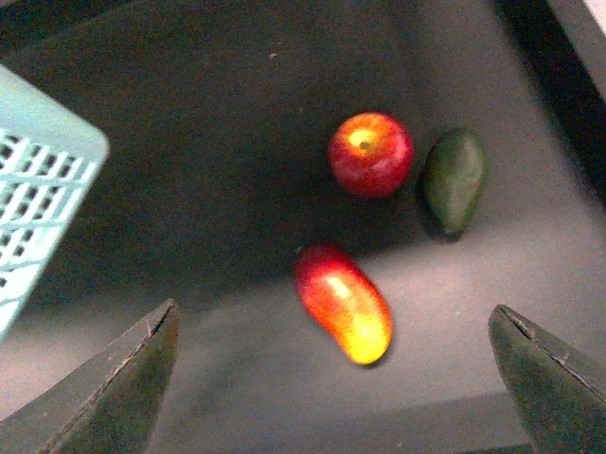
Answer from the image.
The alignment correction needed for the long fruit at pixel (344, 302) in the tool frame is 3 cm right and 15 cm down.
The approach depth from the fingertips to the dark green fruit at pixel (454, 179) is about 24 cm.
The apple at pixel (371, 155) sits 27 cm from the gripper's fingertips.
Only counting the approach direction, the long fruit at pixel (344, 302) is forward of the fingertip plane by 18 cm.
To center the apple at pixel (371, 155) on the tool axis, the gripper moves 5 cm right and 4 cm down.
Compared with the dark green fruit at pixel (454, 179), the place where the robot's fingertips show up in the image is lower.
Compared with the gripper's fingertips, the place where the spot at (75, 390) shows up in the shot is lower.
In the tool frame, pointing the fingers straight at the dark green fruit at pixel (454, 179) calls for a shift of 13 cm right and 6 cm down.
